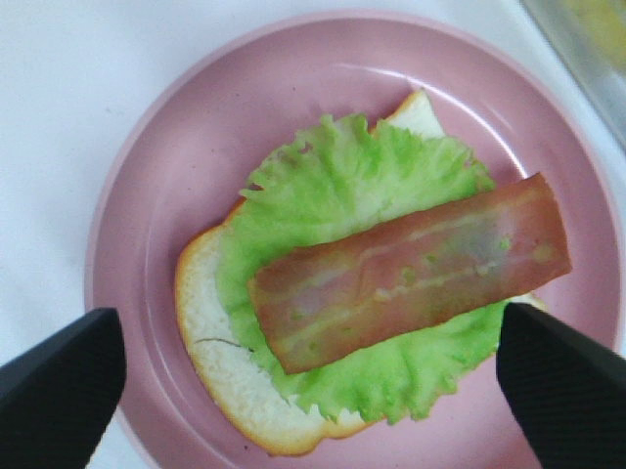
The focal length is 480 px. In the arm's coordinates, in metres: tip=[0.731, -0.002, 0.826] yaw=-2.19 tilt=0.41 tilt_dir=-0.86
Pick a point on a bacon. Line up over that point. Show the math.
Bacon: at (411, 273)
Going straight down, the gripper lands at: (294, 308)
Gap right in the image ~ 0.040 m
Gap up in the image ~ 0.013 m
Image right, in the arm's axes = (cos(yaw), sin(yaw)) = (cos(-2.19), sin(-2.19)) = (-0.580, -0.814)
Image up, in the arm's axes = (-sin(yaw), cos(yaw)) = (0.814, -0.580)
Move = gap right * image right + gap up * image up = 0.040 * (-0.580, -0.814) + 0.013 * (0.814, -0.580) = (-0.013, -0.040) m
New position = tip + move = (0.731, -0.002) + (-0.013, -0.040) = (0.718, -0.042) m
Distance to move = sqrt((-0.013)**2 + (-0.040)**2) = 0.042 m
Lined up before the move (within 0.02 m)? 0.042 >= 0.02, so no
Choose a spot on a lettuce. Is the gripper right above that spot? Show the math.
Lettuce: at (324, 186)
Going straight down, the gripper lands at: (294, 308)
Gap right in the image ~ 0.012 m
Gap up in the image ~ 0.045 m
Image right, in the arm's axes = (cos(yaw), sin(yaw)) = (cos(-2.19), sin(-2.19)) = (-0.580, -0.814)
Image up, in the arm's axes = (-sin(yaw), cos(yaw)) = (0.814, -0.580)
Move = gap right * image right + gap up * image up = 0.012 * (-0.580, -0.814) + 0.045 * (0.814, -0.580) = (0.030, -0.036) m
New position = tip + move = (0.731, -0.002) + (0.030, -0.036) = (0.761, -0.038) m
Distance to move = sqrt(0.030**2 + (-0.036)**2) = 0.047 m
Lined up (within 0.02 m)? 0.047 >= 0.02, so no
